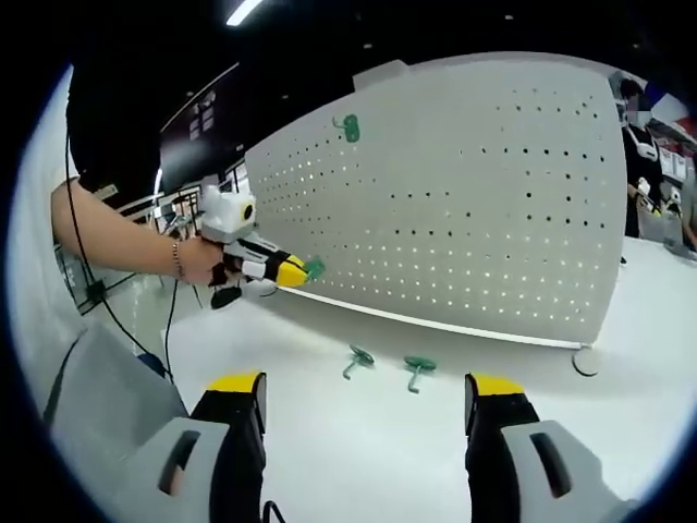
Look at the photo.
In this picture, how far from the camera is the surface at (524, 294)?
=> Roughly 9.7 inches.
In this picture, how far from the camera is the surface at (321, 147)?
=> Roughly 13.5 inches.
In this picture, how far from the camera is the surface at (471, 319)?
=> Roughly 12.1 inches.
